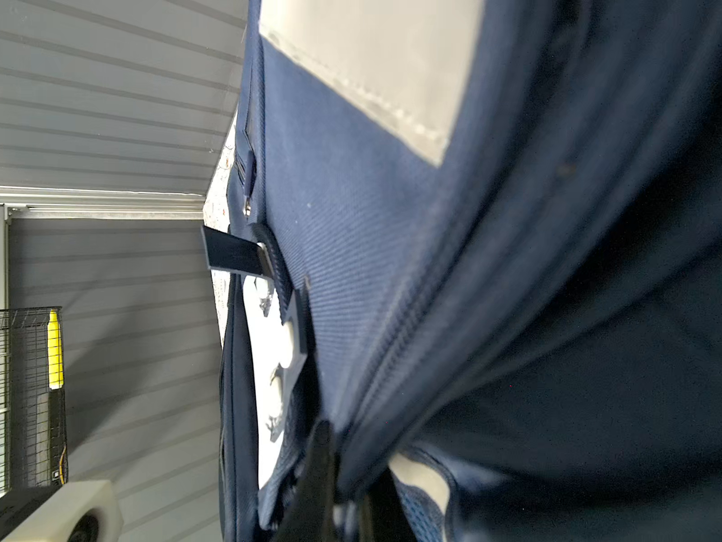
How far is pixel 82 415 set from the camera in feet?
1.840

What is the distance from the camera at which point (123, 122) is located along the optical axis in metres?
0.462

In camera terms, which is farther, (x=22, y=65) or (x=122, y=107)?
(x=122, y=107)

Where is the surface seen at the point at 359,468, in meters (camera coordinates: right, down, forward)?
(0.000, 0.045, 0.074)

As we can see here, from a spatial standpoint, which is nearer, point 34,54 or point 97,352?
point 34,54

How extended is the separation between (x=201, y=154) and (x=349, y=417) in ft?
2.104

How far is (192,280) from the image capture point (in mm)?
725

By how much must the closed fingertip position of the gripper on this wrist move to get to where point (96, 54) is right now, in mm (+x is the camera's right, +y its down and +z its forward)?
(-323, -299, 262)

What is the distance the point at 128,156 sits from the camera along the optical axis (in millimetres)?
535

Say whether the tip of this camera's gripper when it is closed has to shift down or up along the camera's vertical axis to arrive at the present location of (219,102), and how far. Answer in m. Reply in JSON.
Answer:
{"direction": "up", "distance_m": 0.303}

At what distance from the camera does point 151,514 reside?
0.589 meters

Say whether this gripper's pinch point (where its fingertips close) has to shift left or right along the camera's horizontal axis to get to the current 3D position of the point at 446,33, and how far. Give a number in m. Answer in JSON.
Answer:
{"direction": "right", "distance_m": 0.019}

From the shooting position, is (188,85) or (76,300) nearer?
(188,85)

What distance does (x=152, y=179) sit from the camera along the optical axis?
2.031 feet

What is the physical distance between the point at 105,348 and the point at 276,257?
684mm

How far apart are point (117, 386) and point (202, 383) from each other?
0.158 metres

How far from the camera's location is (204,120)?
19.79 inches

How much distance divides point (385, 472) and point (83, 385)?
2.475 ft

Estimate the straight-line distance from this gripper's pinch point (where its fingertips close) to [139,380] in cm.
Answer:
71.9

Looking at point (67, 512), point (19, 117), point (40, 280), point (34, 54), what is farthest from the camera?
point (40, 280)

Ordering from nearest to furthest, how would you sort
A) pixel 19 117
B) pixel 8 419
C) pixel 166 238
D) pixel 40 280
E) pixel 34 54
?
1. pixel 34 54
2. pixel 19 117
3. pixel 8 419
4. pixel 40 280
5. pixel 166 238

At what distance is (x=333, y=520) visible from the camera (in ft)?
0.202

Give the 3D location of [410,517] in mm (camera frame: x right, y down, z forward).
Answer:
(16, 77, 104)

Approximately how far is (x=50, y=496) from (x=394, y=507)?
15.5 cm

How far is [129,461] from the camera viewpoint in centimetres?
58.8

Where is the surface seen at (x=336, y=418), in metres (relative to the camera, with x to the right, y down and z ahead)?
(-0.008, 0.041, 0.092)

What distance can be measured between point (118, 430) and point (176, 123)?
560 millimetres
